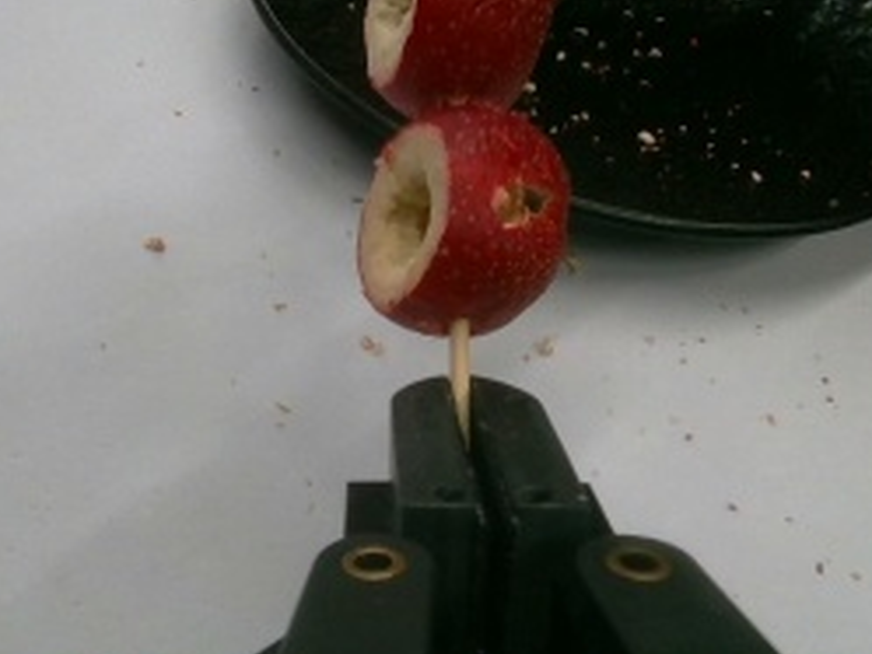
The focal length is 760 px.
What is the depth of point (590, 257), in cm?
18.7
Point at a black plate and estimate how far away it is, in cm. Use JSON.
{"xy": [740, 103], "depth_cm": 21.6}
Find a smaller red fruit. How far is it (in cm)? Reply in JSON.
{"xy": [464, 232], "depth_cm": 8.5}
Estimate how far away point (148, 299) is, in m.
0.161
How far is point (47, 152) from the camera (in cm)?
18.3
